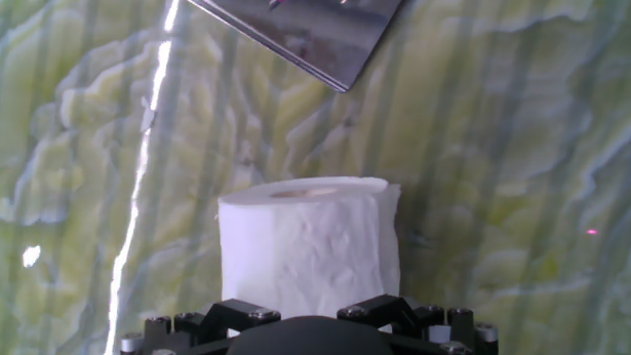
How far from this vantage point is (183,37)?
349mm

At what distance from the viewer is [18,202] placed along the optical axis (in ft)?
1.289

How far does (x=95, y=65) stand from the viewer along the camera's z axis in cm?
36.7

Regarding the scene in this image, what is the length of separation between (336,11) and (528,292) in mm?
229

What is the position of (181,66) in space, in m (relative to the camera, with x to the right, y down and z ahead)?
(-0.102, -0.084, 0.351)

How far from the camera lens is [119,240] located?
1.228 ft

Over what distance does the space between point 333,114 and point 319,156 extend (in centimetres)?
3.2

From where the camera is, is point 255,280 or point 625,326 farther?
point 625,326

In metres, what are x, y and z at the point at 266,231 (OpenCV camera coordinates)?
(-0.026, 0.028, 0.243)

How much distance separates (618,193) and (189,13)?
318 mm

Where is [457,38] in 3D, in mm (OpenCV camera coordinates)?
(94, -92, 306)

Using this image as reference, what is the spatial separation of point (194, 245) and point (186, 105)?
0.108m

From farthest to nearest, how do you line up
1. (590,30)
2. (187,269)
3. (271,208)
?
(187,269) → (590,30) → (271,208)

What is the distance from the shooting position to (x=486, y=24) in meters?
0.302

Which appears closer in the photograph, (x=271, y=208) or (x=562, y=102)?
(x=271, y=208)

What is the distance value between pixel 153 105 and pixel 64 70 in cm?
8.4

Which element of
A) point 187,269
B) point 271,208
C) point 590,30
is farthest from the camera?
point 187,269

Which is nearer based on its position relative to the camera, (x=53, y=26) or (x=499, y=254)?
(x=499, y=254)

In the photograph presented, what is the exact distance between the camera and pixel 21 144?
0.388 meters

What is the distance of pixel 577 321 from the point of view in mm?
303

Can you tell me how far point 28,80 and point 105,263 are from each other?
0.533 feet

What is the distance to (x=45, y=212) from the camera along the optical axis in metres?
0.388

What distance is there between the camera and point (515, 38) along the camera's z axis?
29.9cm
